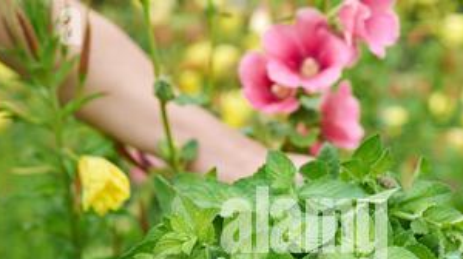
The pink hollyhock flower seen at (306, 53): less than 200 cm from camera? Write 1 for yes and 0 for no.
1

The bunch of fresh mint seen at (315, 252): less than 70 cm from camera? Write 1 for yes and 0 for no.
0

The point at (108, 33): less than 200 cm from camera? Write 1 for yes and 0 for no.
1

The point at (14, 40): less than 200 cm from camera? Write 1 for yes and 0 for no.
1

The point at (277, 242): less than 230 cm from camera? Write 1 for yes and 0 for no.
1

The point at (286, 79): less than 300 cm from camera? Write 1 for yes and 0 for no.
1

